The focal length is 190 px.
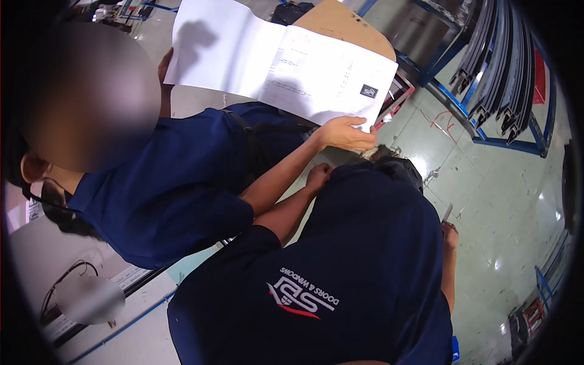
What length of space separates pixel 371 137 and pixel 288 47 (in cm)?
40.4

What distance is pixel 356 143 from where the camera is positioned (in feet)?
1.366

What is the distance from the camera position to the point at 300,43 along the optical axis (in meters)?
0.481

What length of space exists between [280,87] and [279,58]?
106mm

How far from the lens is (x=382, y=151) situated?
3.908ft

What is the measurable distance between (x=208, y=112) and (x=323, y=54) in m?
0.400

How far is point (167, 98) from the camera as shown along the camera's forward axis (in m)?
0.418

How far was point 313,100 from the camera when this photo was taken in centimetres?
54.7

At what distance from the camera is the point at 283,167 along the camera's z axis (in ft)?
1.370

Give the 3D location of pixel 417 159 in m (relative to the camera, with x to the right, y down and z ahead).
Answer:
(0.905, -0.189, 1.112)

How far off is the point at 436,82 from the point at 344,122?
1019mm

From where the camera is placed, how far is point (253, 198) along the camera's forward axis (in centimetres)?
40.8

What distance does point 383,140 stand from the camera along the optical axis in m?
1.178

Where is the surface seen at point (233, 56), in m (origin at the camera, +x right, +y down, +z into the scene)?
(-0.176, -0.396, 0.452)

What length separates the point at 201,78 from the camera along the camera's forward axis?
408 millimetres

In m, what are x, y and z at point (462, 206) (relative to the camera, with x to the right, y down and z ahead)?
(1.380, 0.159, 1.015)

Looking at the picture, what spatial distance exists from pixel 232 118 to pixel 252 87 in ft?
0.666

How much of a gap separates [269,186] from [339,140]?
19.3cm
